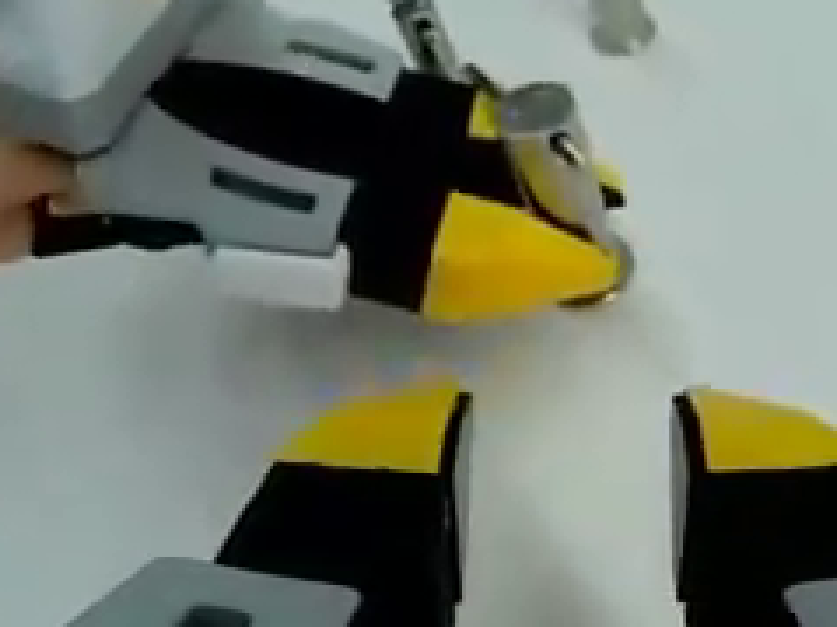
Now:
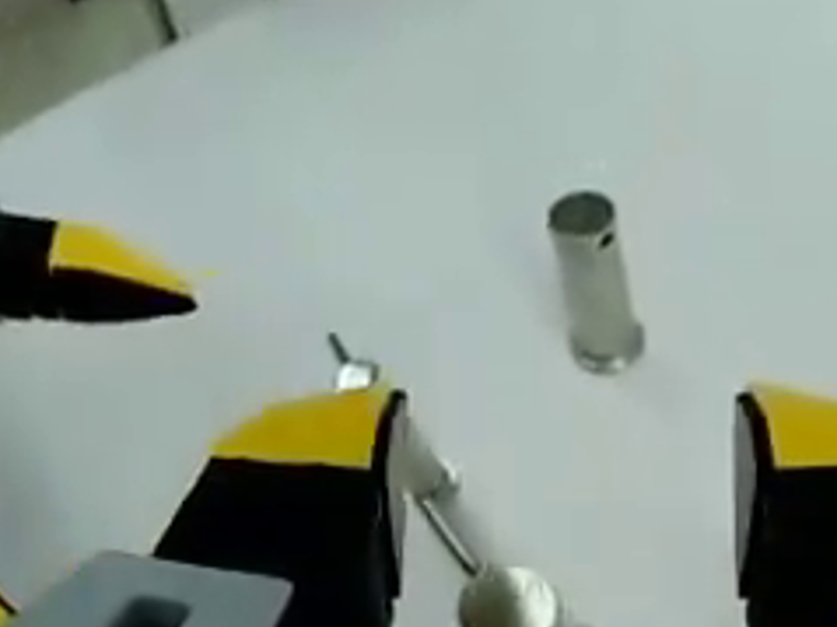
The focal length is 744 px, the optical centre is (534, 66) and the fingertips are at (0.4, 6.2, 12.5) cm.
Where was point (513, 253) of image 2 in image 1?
out of view
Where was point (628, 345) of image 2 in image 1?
[641, 30]
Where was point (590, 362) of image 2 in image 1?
[608, 48]
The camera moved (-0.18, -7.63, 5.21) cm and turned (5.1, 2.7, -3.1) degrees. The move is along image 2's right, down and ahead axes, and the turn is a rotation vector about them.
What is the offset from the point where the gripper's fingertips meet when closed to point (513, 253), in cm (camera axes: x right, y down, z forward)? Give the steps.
In image 1: out of view, so can't triangulate
Estimated depth: about 28.5 cm
Right of the camera = (x - centre x) * depth / focal length = (513 - 534) * 28.5 / 744 = -0.8 cm
Down from the camera = (y - centre y) * depth / focal length = (253 - 66) * 28.5 / 744 = 7.2 cm
From the fingertips = (right, down, depth) - fingertips = (-0.8, 7.2, 28.5) - (0.4, 6.2, 12.5) = (-1.2, 1.0, 16.0) cm
Between the fingers? no
